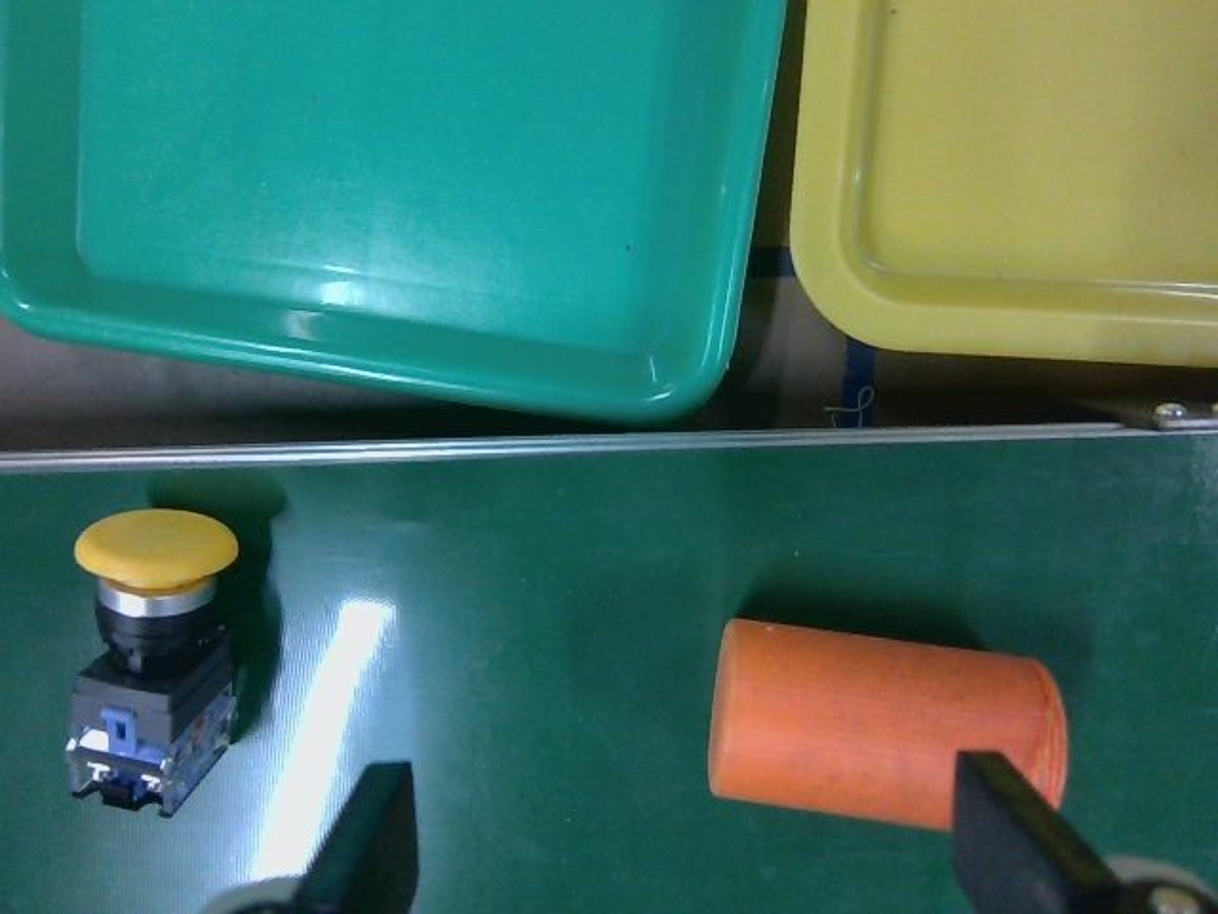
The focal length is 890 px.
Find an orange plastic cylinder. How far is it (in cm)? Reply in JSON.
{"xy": [830, 722], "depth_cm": 22.0}
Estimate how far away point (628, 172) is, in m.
0.29
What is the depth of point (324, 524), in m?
0.25
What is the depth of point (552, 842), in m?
0.26
